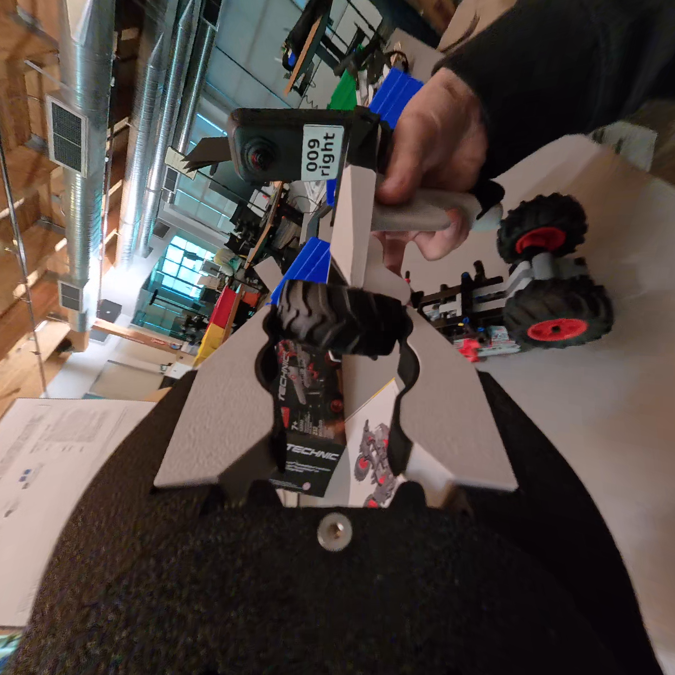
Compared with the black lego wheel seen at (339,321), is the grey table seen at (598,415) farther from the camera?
Yes
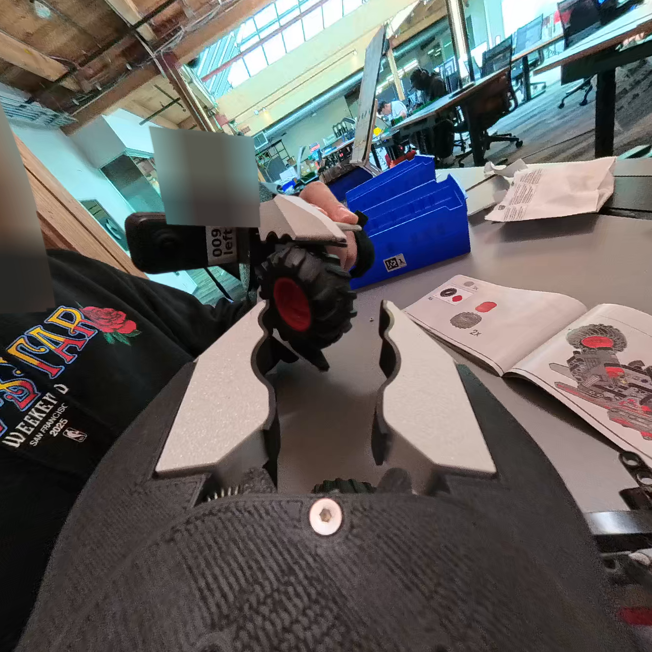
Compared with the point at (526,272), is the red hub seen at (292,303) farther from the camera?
No
